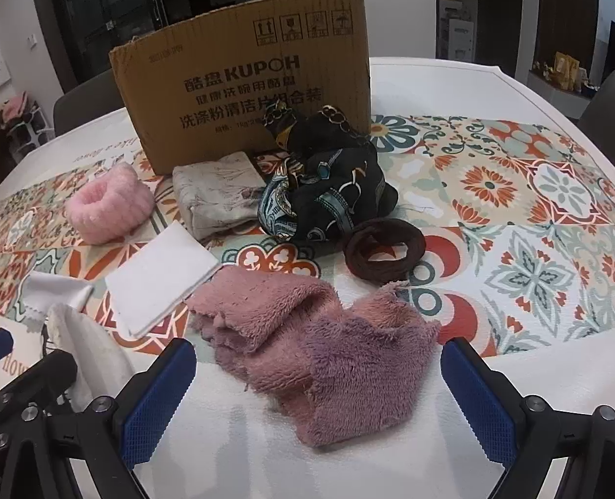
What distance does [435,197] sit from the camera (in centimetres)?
22.0

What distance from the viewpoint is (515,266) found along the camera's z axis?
0.168 m

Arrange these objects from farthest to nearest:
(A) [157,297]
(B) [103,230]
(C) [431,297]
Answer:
(B) [103,230] > (A) [157,297] > (C) [431,297]

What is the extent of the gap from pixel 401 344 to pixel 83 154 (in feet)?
2.026

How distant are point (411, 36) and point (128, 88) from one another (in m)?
1.349

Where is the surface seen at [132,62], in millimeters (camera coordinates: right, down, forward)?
(-156, -165, 194)

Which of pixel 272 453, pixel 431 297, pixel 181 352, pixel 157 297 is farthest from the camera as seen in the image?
pixel 157 297

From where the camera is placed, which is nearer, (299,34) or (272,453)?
(272,453)

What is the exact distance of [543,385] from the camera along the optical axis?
0.115 m

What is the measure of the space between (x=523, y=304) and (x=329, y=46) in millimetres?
244

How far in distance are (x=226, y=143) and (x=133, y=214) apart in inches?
4.40

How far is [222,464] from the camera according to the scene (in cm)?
11.8

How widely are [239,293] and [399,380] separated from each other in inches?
3.50

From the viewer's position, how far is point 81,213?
0.660ft

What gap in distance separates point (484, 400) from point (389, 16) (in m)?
1.467

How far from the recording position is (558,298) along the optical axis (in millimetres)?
145

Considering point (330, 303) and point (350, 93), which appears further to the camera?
point (350, 93)

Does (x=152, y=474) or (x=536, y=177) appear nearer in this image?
(x=152, y=474)

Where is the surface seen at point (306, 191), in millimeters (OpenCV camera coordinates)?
(-1, -35, 177)

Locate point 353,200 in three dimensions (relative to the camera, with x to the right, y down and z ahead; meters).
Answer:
(0.027, -0.029, 0.174)

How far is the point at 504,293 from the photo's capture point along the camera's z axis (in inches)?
6.18

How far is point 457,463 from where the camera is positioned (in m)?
0.103

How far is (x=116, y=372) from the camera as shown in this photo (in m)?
0.148
